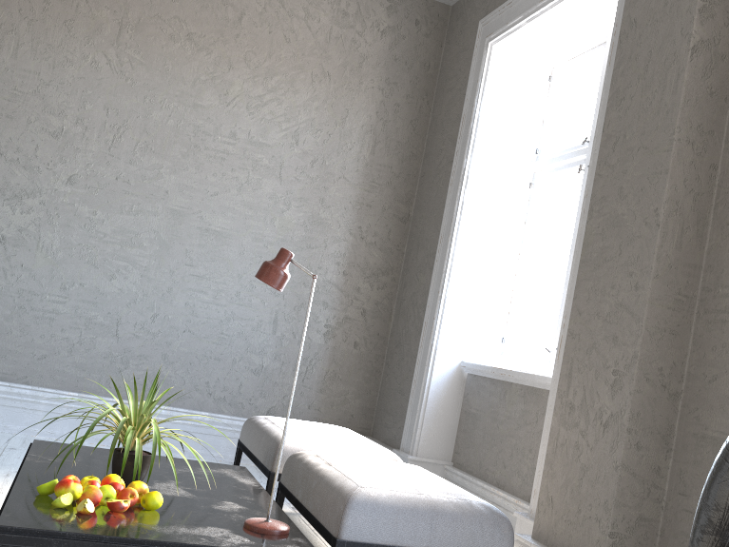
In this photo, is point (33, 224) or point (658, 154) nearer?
point (658, 154)

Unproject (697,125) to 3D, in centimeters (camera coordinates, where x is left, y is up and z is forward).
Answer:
(-112, 50, 281)

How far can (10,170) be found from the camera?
5.02 metres

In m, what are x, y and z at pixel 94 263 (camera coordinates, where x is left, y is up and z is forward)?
(1.62, 0.06, 5.14)

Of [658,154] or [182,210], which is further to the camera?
[182,210]

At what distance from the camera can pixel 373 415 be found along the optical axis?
563 cm

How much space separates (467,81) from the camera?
529 cm

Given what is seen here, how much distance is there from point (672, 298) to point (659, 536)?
31.1 inches

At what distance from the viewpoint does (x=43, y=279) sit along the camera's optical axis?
505cm

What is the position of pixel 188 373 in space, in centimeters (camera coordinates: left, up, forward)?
(109, -62, 528)

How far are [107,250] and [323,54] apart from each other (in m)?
1.87

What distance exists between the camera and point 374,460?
121 inches

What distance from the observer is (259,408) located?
5410 mm

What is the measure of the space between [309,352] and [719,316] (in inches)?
127

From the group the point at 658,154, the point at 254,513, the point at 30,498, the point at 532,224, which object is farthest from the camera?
the point at 532,224

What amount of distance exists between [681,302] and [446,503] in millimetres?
1034

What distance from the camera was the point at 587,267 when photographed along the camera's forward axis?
313 cm

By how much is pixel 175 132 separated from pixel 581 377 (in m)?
3.26

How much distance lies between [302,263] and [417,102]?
53.9 inches

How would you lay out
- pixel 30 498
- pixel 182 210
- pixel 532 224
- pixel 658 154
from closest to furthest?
pixel 30 498, pixel 658 154, pixel 532 224, pixel 182 210

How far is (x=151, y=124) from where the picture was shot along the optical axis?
5256mm

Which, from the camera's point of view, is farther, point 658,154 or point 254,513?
point 658,154

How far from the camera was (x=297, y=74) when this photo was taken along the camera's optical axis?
18.2 feet
